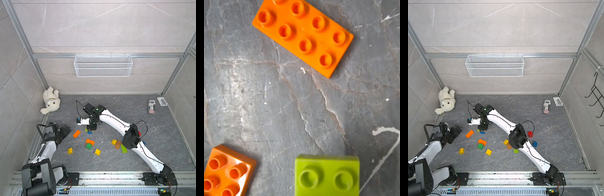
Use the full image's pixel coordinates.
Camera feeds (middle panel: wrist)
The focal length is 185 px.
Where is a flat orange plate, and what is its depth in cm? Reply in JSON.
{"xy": [303, 28], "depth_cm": 12.4}
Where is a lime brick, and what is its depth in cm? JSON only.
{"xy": [327, 189], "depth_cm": 8.4}
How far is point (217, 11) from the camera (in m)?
0.134
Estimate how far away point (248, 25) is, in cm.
13.4
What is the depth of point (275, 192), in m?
0.146
